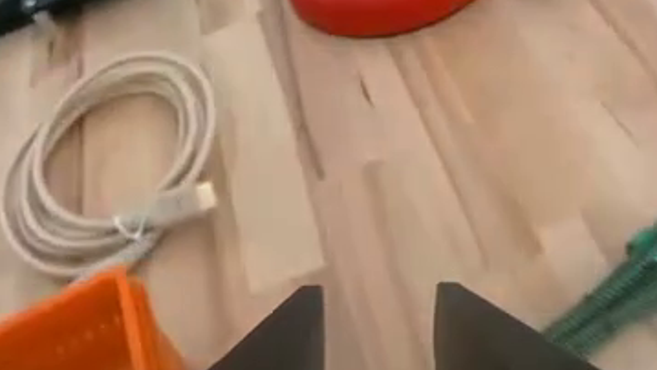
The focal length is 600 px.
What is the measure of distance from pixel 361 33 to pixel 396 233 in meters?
0.14

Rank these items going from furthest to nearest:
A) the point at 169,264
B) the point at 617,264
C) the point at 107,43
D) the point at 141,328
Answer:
the point at 107,43 > the point at 169,264 > the point at 617,264 > the point at 141,328

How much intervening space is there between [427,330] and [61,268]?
0.669ft

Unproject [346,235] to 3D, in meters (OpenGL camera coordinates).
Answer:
(0.009, -0.026, -0.300)

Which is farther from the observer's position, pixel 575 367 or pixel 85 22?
pixel 85 22

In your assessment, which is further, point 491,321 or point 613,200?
point 613,200

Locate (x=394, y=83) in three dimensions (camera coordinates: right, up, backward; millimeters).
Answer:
(38, 59, -346)

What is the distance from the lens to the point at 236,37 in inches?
16.09

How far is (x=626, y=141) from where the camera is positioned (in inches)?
11.23

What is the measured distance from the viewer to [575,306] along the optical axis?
24.5 centimetres

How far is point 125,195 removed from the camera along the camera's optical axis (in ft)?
1.17

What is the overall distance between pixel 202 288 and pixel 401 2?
200mm

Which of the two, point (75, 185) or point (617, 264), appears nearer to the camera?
point (617, 264)

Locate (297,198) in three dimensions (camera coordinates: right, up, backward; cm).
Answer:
(-1.7, -0.8, -32.0)

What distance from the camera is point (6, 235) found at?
0.34m

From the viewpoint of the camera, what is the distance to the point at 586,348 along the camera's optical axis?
9.32 inches

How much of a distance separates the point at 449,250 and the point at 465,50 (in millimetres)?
128

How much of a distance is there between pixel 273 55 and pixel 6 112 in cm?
20.9

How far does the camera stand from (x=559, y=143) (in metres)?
0.29

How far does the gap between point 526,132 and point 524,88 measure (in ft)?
0.10

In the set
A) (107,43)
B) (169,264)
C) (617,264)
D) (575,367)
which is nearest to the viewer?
(575,367)

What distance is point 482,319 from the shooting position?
88 mm

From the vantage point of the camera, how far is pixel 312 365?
0.08 m
